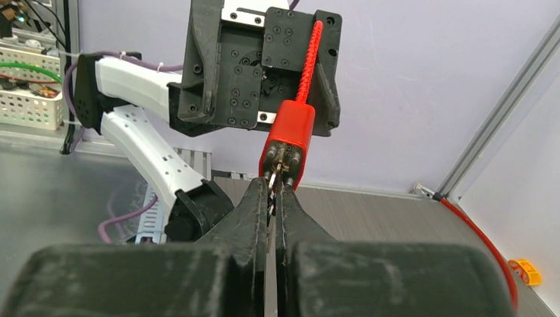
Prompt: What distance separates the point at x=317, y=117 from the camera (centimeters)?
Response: 22.0 centimetres.

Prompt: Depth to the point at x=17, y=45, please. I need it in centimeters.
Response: 94.0 centimetres.

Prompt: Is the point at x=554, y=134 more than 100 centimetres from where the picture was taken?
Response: No.

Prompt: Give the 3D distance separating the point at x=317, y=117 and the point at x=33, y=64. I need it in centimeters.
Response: 89.8 centimetres.

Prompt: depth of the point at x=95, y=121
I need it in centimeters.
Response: 51.4 centimetres.

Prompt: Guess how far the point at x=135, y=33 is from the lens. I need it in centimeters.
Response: 61.8 centimetres.

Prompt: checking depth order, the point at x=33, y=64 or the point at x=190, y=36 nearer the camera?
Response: The point at x=190, y=36.

